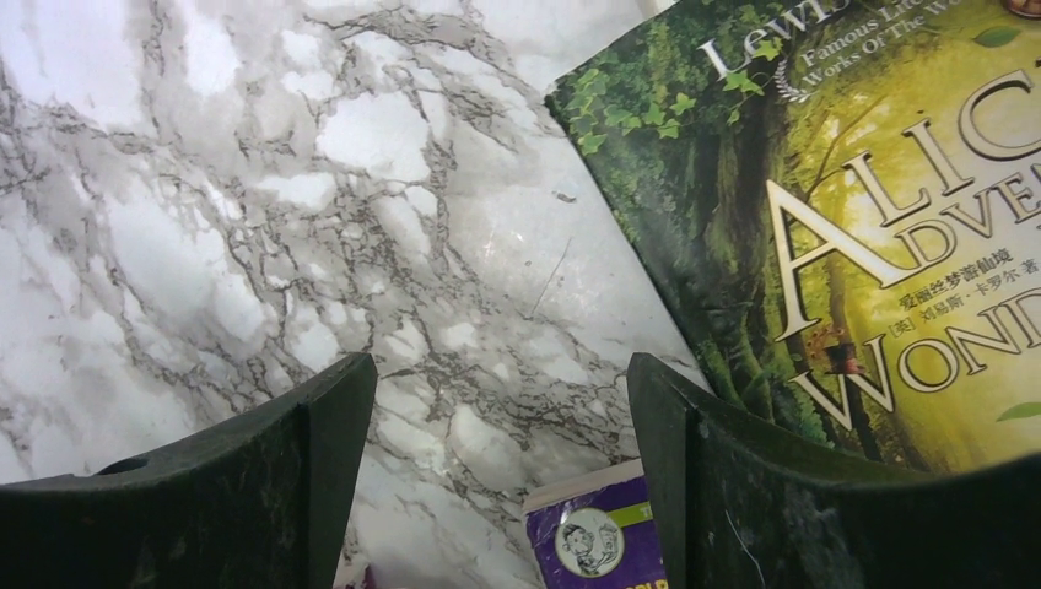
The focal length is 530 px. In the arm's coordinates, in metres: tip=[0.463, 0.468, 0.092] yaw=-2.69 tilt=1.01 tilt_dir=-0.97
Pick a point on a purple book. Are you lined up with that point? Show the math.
Purple book: pixel (587, 514)
Where the gripper would land if lowered vertically: (545, 362)
Error right in the picture ~ 0.019 m
Error up in the picture ~ -0.051 m
Picture right, in the arm's axes = (cos(yaw), sin(yaw)) = (cos(-2.69), sin(-2.69)) = (-0.900, -0.436)
Picture up, in the arm's axes = (-sin(yaw), cos(yaw)) = (0.436, -0.900)
Move = error right * picture right + error up * picture up = 0.019 * (-0.900, -0.436) + (-0.051) * (0.436, -0.900) = (-0.039, 0.038) m
New position = tip + move = (0.463, 0.468) + (-0.039, 0.038) = (0.424, 0.506) m
Length of the move = sqrt((-0.039)**2 + 0.038**2) = 0.054 m
Lined up (within 0.02 m)? 0.054 >= 0.02, so no
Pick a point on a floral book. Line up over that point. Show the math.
Floral book: pixel (804, 134)
Where the gripper would land if lowered vertically: (545, 362)
Error right in the picture ~ 0.079 m
Error up in the picture ~ 0.054 m
Picture right, in the arm's axes = (cos(yaw), sin(yaw)) = (cos(-2.69), sin(-2.69)) = (-0.900, -0.436)
Picture up, in the arm's axes = (-sin(yaw), cos(yaw)) = (0.436, -0.900)
Move = error right * picture right + error up * picture up = 0.079 * (-0.900, -0.436) + 0.054 * (0.436, -0.900) = (-0.048, -0.083) m
New position = tip + move = (0.463, 0.468) + (-0.048, -0.083) = (0.415, 0.385) m
Length of the move = sqrt((-0.048)**2 + (-0.083)**2) = 0.096 m
Lined up to begin with (within 0.02 m)? 0.096 >= 0.02, so no
